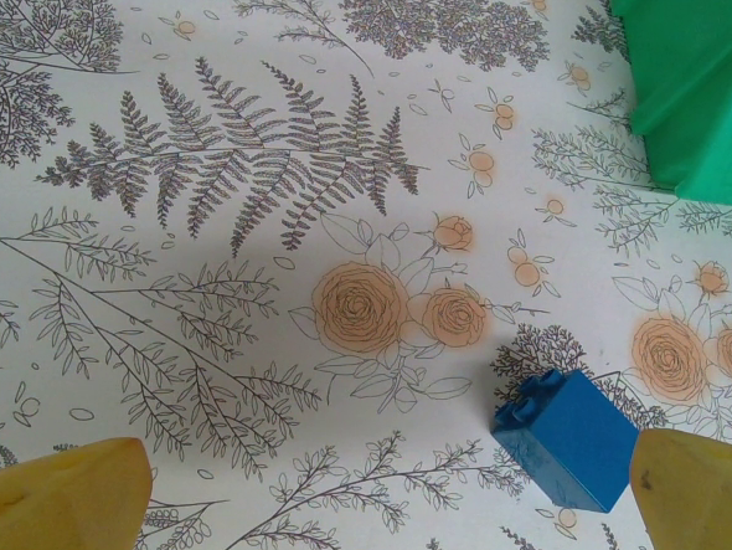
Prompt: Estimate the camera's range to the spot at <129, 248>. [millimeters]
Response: Roughly 192 mm from the viewpoint.

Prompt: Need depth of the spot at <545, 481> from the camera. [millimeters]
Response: Looks like 179 mm.

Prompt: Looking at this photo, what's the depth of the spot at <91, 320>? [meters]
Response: Close to 0.180 m.

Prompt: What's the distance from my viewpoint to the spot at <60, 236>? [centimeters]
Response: 18.9 cm, roughly.

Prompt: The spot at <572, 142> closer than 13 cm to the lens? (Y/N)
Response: N

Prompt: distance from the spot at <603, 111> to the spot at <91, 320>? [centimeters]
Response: About 27.4 cm, straight-line.

